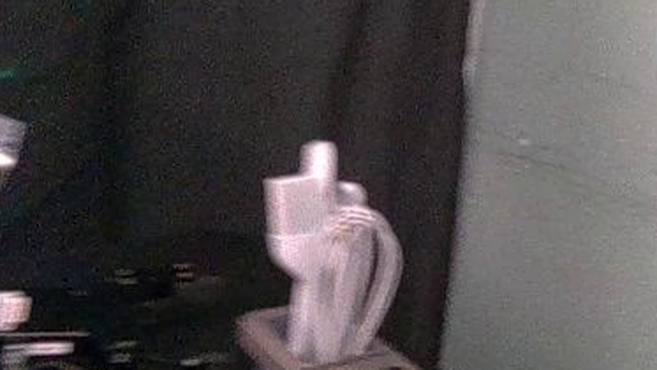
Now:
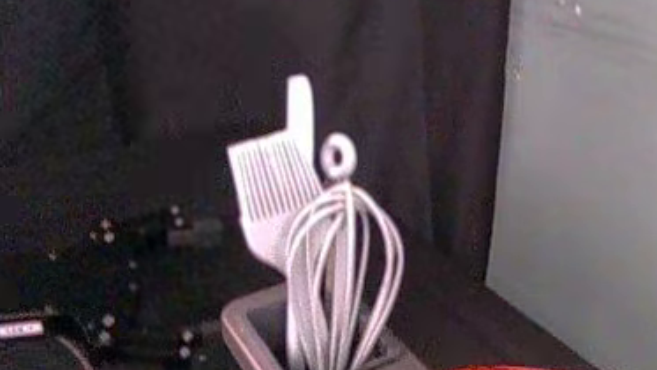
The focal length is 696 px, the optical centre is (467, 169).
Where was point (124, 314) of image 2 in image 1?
[140, 339]
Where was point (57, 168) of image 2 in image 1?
[44, 252]
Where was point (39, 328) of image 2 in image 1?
[68, 348]
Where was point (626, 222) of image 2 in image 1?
[564, 330]
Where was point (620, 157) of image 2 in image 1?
[559, 269]
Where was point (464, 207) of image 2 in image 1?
[415, 318]
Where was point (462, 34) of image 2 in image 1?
[422, 158]
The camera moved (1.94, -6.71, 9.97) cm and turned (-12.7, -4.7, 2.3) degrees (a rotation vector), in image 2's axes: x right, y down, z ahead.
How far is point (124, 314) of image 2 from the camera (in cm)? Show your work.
Match in image 1: (140, 339)
Lens distortion: small
Without the rotation = (140, 339) rotated by (12.7, 4.7, -2.3) degrees = (219, 189)
Disparity in y = 189 - 314 = -125 px
Pixels from centre = 189 - 169 = 20 px
Depth = (focal length · move down - pixels from centre · move ahead) / disparity = (696 · (-6.71) - 20 · 9.97) / (-125) = (-4670.16 - 199.4) / (-125) = -4869.56 / (-125) = 39.0 cm
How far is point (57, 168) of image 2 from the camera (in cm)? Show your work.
Match in image 1: (44, 252)
Lens distortion: small
Without the rotation = (44, 252) rotated by (12.7, 4.7, -2.3) degrees = (121, 112)
Disparity in x = 121 - 57 = 64 px
Pixels from centre = 121 - 467 = -346 px
Depth = (focal length · move right - pixels from centre · move ahead) / disparity = (696 · 1.94 - (-346) · 9.97) / 64 = (1350.24 - (-3449.62)) / 64 = 4799.86 / 64 = 75.0 cm
